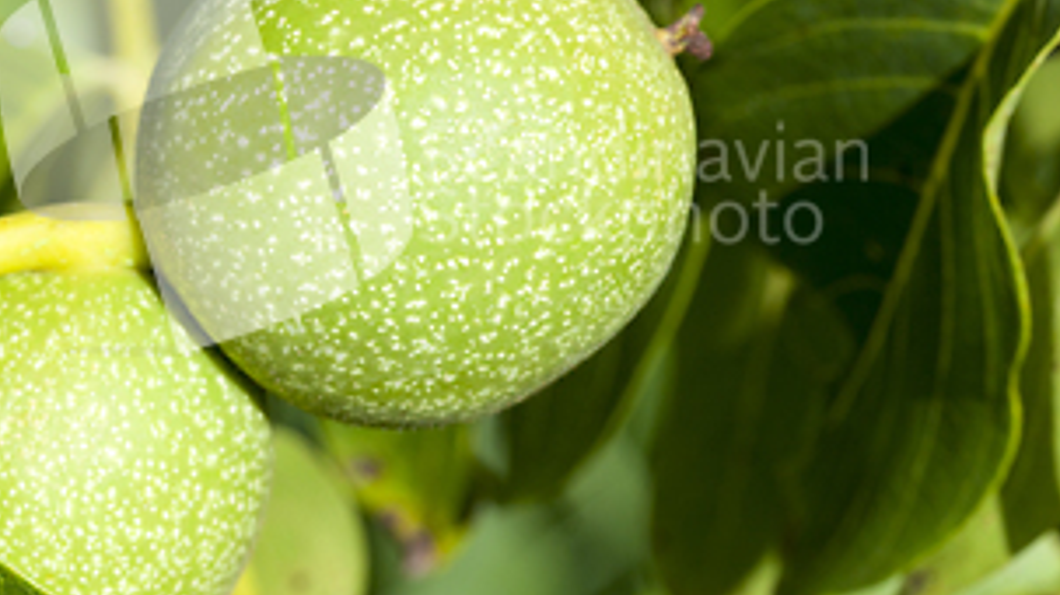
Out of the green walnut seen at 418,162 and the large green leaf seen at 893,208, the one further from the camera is the large green leaf.
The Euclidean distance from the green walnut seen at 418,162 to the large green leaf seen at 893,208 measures 5.9 centimetres.
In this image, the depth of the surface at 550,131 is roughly 18.6 centimetres.
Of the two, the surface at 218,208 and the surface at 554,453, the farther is the surface at 554,453.
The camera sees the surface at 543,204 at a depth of 18.6 centimetres.
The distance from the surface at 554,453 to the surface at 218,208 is 6.9 centimetres.
